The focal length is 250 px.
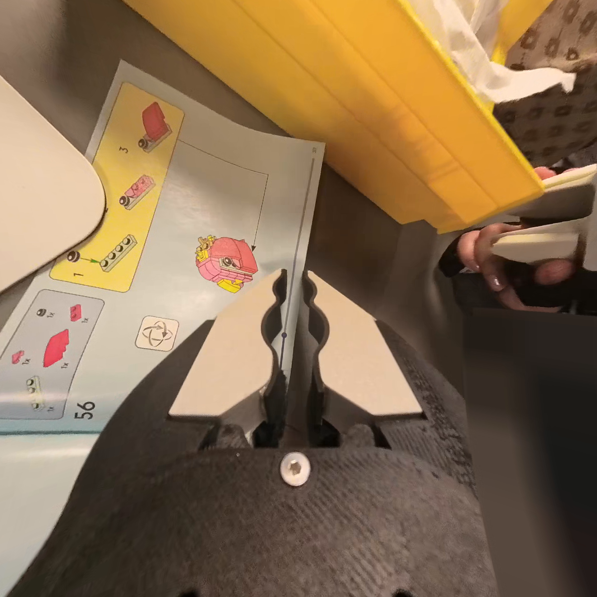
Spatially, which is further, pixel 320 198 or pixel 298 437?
pixel 320 198

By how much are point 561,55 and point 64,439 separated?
510 millimetres

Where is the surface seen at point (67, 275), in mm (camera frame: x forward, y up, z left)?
(116, 11, 107)

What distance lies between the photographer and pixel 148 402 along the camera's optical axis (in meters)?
0.066

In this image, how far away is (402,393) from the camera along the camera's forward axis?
0.069 m

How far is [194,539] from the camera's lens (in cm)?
4.1

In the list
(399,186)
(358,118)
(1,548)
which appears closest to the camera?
(1,548)

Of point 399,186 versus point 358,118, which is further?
point 399,186

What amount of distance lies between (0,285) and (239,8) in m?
0.164

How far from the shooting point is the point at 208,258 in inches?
5.79

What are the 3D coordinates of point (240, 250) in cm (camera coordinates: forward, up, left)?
(15.7, 3.0, 3.6)

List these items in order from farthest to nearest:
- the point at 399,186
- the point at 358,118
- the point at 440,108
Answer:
the point at 399,186 > the point at 358,118 > the point at 440,108

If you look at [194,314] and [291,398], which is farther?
[291,398]

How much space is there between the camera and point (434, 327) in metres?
0.241

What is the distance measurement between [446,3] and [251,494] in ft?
0.793

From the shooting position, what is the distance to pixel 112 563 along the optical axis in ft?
0.128

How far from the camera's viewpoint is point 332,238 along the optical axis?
0.193 metres

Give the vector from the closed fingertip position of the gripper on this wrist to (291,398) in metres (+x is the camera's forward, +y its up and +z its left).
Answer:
(0.012, -0.080, 0.005)

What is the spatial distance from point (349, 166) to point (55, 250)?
182mm

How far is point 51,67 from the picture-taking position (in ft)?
0.400

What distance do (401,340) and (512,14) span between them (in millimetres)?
322

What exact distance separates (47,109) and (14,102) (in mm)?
11

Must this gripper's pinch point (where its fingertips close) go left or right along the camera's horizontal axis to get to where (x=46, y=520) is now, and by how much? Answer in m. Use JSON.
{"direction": "left", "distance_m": 0.096}

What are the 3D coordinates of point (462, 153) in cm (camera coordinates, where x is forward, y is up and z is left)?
(14.0, 8.1, -9.2)

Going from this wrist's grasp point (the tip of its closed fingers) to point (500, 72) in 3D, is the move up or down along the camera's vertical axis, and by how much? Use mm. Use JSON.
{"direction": "up", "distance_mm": 148}

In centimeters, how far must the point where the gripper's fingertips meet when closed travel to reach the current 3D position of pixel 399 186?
10.5

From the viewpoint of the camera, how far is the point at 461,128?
0.419 ft
